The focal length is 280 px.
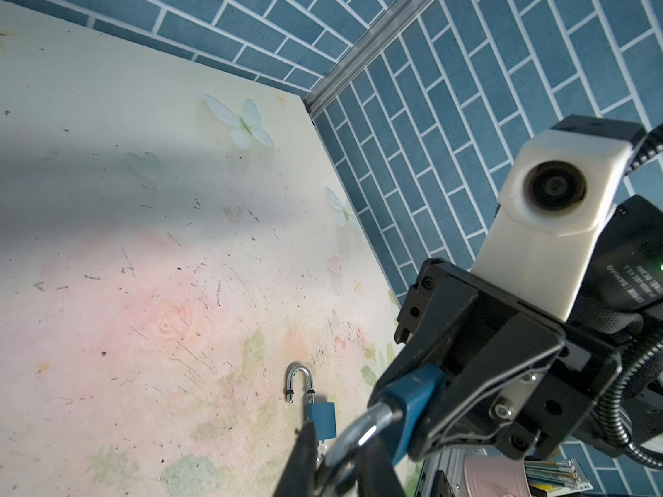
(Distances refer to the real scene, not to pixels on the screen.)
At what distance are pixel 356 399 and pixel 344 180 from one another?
470 millimetres

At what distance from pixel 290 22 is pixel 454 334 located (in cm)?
50.2

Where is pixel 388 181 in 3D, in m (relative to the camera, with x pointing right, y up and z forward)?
(0.131, 0.138, 0.642)

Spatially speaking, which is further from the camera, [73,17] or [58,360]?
[73,17]

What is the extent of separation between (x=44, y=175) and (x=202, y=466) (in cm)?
26.5

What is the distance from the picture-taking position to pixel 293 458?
0.072 metres

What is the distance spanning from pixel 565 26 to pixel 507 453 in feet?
1.931

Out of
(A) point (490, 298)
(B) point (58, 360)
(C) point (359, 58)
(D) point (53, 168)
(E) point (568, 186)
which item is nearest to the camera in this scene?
(E) point (568, 186)

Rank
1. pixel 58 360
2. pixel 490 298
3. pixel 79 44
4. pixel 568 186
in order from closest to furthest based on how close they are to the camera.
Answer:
pixel 568 186, pixel 490 298, pixel 58 360, pixel 79 44

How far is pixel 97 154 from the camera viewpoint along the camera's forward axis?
0.277 m

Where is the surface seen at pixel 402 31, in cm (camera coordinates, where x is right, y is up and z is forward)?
(13.6, 38.5, 56.5)

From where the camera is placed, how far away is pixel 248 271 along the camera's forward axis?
1.153ft

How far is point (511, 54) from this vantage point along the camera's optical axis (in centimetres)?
48.8

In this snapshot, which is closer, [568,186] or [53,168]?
[568,186]

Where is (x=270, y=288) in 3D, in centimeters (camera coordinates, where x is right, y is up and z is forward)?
(-8.0, -5.1, 36.6)

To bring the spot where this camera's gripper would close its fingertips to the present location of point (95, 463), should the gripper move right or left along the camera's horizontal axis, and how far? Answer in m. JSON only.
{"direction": "left", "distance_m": 0.167}

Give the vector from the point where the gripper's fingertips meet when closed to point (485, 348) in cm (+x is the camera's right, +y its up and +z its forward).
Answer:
(6.1, 2.0, 1.9)

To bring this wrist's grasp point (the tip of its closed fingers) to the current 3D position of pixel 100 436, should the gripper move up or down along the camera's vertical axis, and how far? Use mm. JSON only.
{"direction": "down", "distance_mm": 69}

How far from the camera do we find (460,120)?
1.784 feet

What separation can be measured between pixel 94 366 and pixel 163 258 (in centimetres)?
10.3

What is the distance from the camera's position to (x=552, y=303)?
0.118m

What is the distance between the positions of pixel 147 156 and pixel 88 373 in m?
0.208

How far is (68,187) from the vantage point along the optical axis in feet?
0.815

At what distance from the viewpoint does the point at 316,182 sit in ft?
1.803

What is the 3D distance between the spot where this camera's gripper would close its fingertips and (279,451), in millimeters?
254

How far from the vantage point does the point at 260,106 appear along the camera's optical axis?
50.2 centimetres

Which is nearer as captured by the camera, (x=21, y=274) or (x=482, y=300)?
(x=482, y=300)
